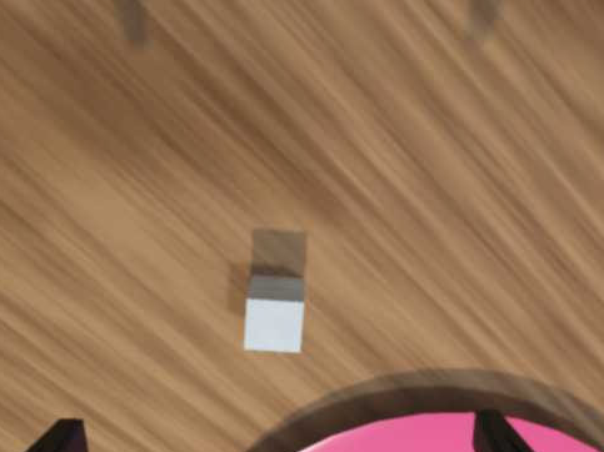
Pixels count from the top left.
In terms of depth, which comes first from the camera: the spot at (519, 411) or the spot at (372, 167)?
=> The spot at (372, 167) is closest.
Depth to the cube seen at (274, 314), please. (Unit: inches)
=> Close to 9.1 in.
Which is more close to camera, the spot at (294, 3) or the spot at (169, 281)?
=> The spot at (294, 3) is closer.
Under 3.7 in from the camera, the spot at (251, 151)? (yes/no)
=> no
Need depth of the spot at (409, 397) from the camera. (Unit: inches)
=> 10.7 in from the camera.
